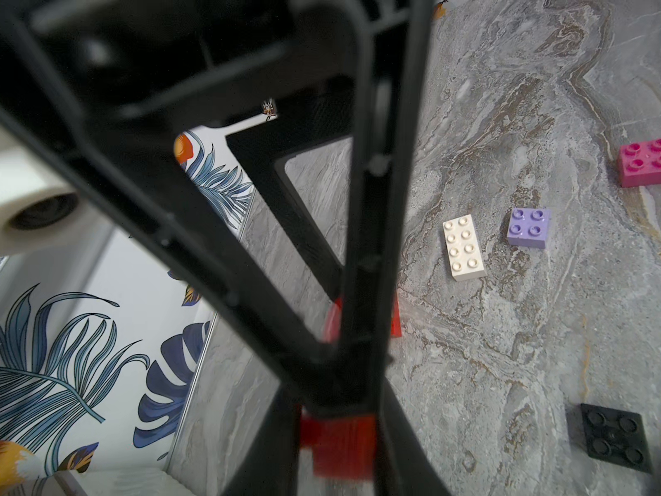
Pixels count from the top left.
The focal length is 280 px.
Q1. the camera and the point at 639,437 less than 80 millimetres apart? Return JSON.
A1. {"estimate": false}

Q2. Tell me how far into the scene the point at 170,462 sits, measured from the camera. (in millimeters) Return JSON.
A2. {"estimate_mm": 487}

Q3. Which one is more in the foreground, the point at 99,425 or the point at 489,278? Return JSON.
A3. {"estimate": "point at 489,278"}

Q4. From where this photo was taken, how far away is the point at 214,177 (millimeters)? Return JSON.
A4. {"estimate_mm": 654}

